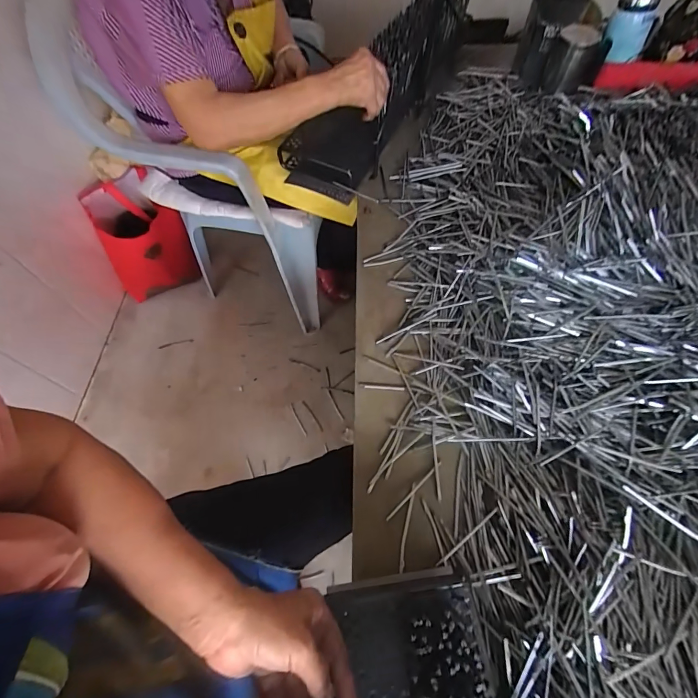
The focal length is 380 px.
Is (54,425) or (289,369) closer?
(54,425)

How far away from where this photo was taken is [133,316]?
1189 mm

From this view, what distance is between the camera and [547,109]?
782mm

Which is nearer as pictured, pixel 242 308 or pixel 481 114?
pixel 481 114

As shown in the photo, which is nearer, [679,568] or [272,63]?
[679,568]

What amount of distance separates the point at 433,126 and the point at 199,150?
478 mm

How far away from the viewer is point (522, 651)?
1.278 ft

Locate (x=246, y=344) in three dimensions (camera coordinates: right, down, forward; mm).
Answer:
(-313, -14, 1165)

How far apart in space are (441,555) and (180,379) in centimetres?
91.3

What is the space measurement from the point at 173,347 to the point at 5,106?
2.215ft

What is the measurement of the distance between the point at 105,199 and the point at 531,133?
3.500 feet

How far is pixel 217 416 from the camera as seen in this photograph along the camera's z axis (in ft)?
3.546

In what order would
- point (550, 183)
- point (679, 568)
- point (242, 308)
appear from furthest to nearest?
point (242, 308), point (550, 183), point (679, 568)

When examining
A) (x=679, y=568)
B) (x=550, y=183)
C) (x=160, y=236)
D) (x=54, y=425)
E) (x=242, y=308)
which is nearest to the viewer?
(x=54, y=425)

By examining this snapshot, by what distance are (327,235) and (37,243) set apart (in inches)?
27.26

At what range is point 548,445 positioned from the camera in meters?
0.504

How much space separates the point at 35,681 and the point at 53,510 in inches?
4.94

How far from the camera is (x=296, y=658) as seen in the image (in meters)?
0.301

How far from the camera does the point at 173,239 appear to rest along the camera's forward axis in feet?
3.345

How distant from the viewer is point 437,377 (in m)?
0.556

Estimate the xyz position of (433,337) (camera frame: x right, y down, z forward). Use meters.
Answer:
(0.129, -0.017, 0.582)

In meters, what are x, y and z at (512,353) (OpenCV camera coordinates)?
(0.236, 0.007, 0.546)

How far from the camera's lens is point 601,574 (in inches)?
15.26
